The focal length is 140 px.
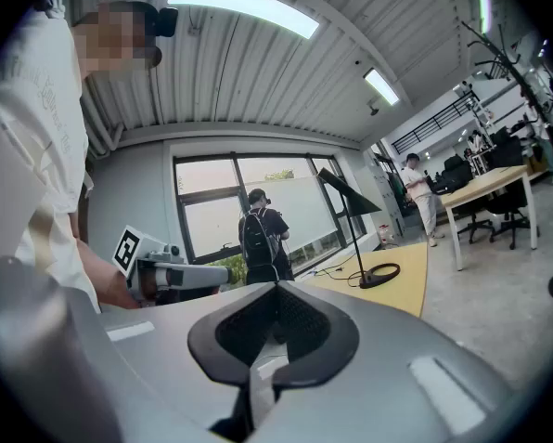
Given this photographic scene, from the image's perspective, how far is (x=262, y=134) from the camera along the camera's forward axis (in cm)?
209.5

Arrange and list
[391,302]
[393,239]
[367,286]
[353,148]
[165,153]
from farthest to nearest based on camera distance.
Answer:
[353,148]
[393,239]
[165,153]
[367,286]
[391,302]

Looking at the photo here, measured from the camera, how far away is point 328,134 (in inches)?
115.27

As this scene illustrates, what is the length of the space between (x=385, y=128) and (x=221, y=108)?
4204mm

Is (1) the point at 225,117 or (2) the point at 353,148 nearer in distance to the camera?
(1) the point at 225,117

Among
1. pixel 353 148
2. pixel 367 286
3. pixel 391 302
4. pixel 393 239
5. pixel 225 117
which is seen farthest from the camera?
pixel 353 148

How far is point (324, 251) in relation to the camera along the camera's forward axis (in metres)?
2.590

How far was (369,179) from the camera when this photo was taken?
274.2 cm

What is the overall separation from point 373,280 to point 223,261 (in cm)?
169.6

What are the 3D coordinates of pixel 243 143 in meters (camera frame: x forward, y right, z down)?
(2.034, -0.532, -1.251)

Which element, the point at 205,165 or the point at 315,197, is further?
the point at 315,197

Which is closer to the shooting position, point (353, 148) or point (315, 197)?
point (315, 197)

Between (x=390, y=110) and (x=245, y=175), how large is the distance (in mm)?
3904

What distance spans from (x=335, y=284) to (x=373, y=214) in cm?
299.8

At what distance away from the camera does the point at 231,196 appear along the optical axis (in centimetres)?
201.0

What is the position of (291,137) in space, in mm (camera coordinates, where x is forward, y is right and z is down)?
(2415, 294, -1595)

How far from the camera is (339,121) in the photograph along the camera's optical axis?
2.518 m

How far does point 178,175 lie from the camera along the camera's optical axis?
1.732m

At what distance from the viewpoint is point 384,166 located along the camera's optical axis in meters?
5.068

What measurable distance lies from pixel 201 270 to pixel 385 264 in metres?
0.770

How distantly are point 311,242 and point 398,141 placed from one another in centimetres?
652.8

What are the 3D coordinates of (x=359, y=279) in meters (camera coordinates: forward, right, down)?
(0.587, 0.392, 0.276)

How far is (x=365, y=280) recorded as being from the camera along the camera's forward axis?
0.505 m
